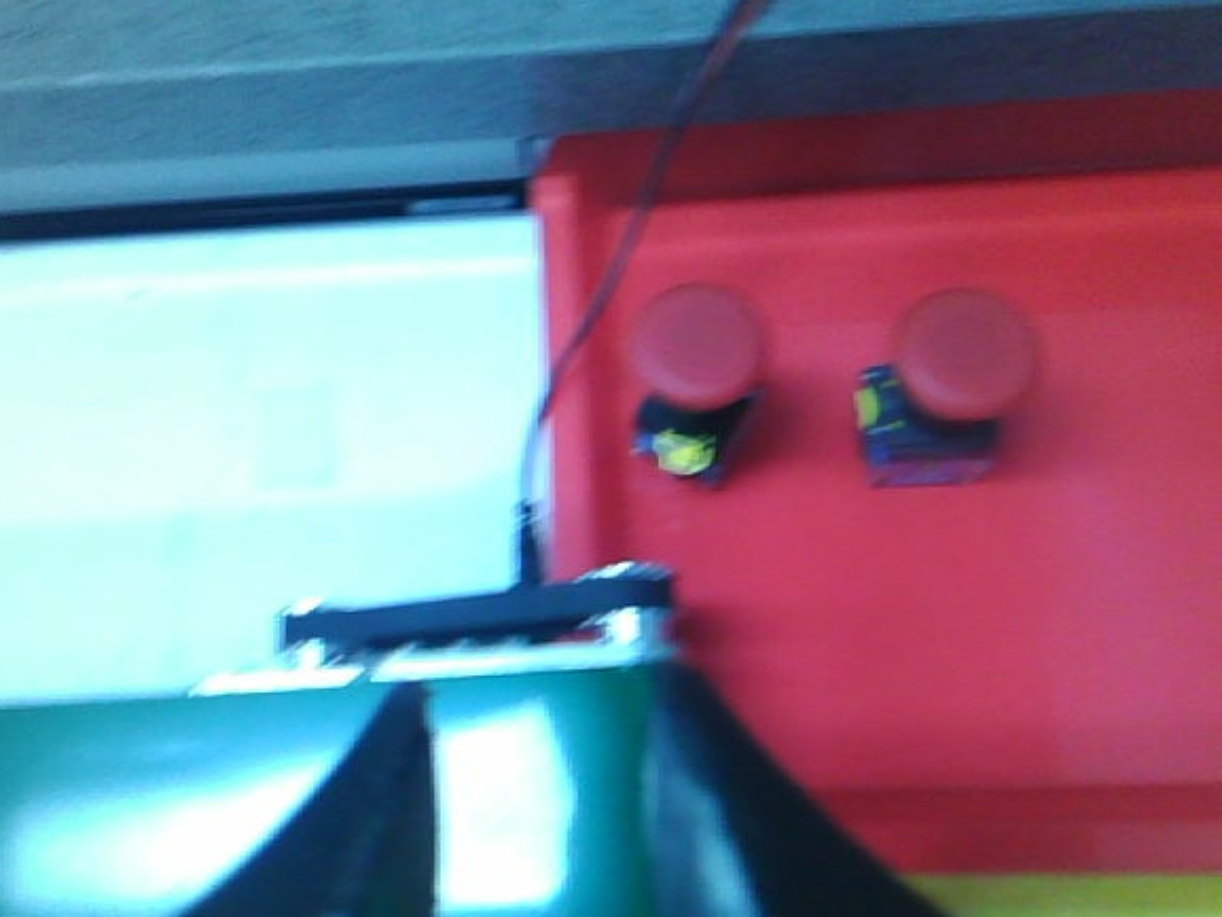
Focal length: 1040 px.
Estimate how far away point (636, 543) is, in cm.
34.8
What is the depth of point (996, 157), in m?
0.367
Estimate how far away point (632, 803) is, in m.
0.256
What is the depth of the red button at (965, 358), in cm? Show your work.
Physical span ≈ 3.7 cm
Edge pixels: (965, 289), (965, 420)
Span in pixels = 420 − 289 = 131 px
Depth = focal length × physical span ÷ span in pixels = 1040 × 3.7 ÷ 131 = 29.4 cm
